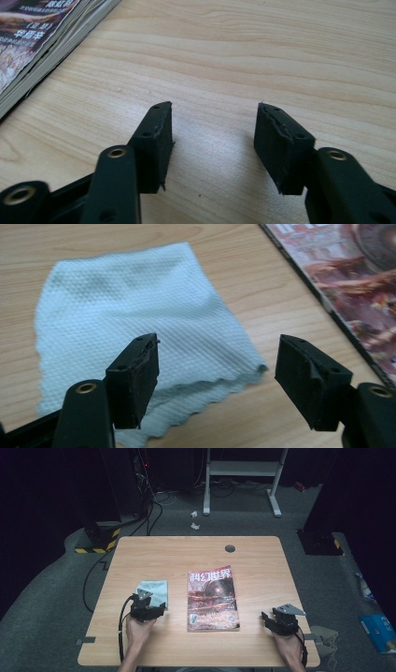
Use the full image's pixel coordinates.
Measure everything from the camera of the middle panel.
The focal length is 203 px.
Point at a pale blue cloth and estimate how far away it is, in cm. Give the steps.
Position in the image: (140, 317)
Edges: (40, 389), (215, 290)
Size in the image = sqrt((215 - 40)**2 + (389 - 290)**2) = 201 px
Actual size ~ 13.9 cm
Depth = focal length * actual size / size in the image = 203 * 13.9 / 201 = 14.0 cm
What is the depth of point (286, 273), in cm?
18.5
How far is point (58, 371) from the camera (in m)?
0.13
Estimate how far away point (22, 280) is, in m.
0.16
